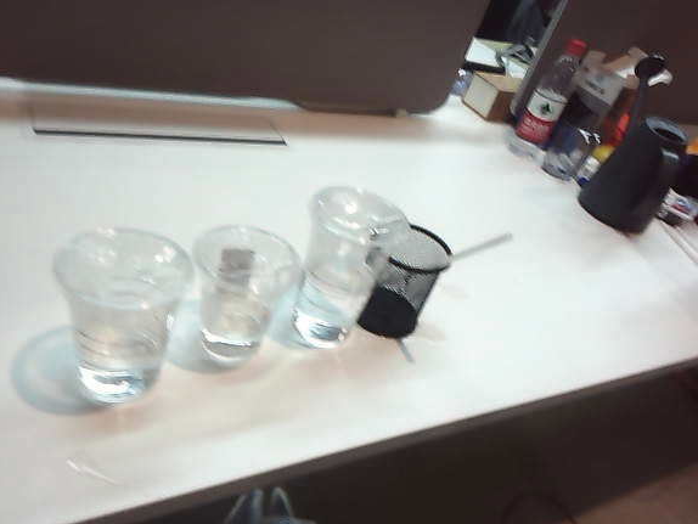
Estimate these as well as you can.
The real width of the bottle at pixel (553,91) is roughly 6.6 cm.
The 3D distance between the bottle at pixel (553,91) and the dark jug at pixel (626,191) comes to 28.6 cm.
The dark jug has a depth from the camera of 98.1 cm.
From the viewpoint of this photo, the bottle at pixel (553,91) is 113.5 cm away.
